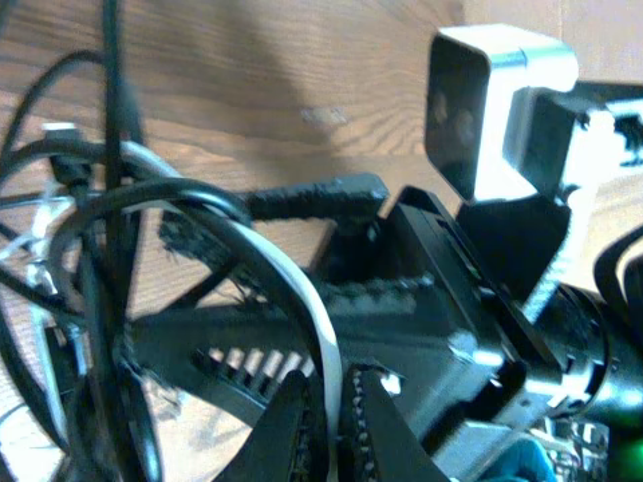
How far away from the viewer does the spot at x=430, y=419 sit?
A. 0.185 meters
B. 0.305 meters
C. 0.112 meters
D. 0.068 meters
C. 0.112 meters
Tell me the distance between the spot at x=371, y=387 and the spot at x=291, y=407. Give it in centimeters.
1.6 centimeters.
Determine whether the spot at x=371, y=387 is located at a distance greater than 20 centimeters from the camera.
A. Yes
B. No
B. No
